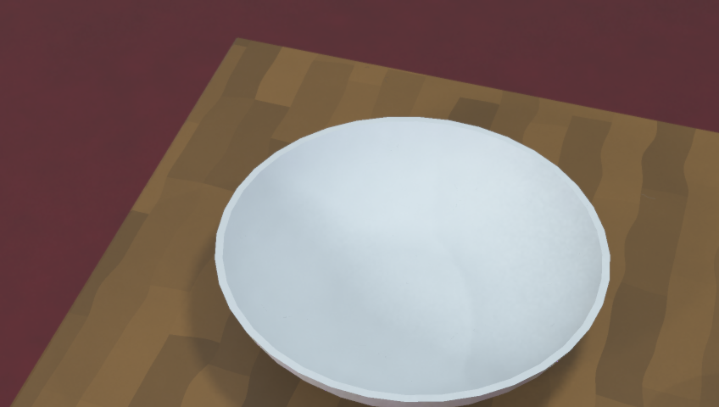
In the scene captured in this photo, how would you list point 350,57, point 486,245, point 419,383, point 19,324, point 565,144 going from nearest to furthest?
point 419,383, point 486,245, point 565,144, point 19,324, point 350,57

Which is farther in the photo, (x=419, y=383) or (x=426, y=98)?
(x=426, y=98)

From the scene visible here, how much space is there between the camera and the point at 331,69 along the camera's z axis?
2.167 ft

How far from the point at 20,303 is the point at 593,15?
97.0 centimetres

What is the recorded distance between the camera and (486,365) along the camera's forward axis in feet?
1.700

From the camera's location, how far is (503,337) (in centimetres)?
53.1

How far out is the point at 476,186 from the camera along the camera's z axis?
573 mm

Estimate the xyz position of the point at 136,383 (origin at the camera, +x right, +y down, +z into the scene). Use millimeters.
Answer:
(-87, 70, 518)

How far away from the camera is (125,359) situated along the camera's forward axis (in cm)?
52.6

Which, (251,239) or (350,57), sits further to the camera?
(350,57)

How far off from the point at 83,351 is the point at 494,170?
18.8cm

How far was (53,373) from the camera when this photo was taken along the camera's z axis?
521mm

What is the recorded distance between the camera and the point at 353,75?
0.657 meters

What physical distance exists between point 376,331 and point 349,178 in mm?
76

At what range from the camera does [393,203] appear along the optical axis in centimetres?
57.7

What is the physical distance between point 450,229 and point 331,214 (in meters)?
0.052

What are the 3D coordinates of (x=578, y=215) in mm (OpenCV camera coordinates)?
(89, 5, 539)

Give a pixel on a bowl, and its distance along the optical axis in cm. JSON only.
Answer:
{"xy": [412, 261], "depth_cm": 56.1}
